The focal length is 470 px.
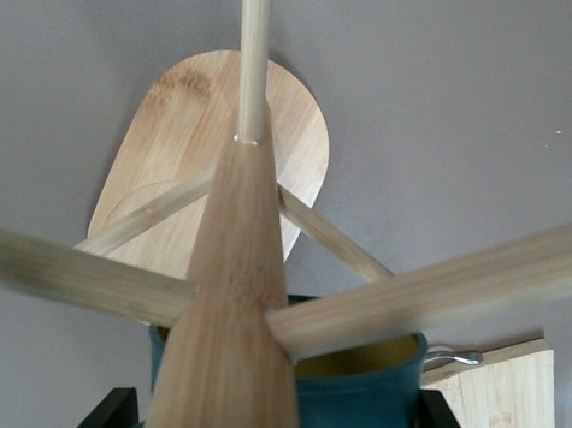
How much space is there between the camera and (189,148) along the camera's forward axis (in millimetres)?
315

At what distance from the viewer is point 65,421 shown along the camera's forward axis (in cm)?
41.5

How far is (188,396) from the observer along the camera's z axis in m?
0.089

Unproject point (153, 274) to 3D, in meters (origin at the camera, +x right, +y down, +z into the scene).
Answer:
(-0.031, 0.014, 0.110)

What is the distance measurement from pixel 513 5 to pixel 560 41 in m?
0.042

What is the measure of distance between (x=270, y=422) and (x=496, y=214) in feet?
1.031

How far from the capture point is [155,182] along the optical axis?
1.064 ft

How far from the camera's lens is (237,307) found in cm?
11.1

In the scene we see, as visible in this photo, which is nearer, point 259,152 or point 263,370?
point 263,370

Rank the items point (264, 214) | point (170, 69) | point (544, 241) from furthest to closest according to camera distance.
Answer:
point (170, 69) > point (264, 214) > point (544, 241)

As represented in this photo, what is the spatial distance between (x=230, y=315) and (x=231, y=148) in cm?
10.6

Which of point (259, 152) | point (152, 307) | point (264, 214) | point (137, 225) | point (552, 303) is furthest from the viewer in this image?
point (552, 303)

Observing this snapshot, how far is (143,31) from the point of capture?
29.7 centimetres

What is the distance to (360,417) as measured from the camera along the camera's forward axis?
0.374ft

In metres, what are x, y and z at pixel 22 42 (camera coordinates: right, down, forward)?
(-0.161, -0.105, 0.297)

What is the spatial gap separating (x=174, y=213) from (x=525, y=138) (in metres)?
0.256

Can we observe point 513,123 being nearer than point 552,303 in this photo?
Yes

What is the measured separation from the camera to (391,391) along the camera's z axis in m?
0.118

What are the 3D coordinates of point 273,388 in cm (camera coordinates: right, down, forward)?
(-0.2, 3.6, 9.5)

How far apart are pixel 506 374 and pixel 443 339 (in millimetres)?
65

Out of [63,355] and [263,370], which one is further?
[63,355]

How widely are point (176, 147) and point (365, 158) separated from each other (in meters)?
0.130

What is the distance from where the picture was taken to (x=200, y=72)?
301 mm
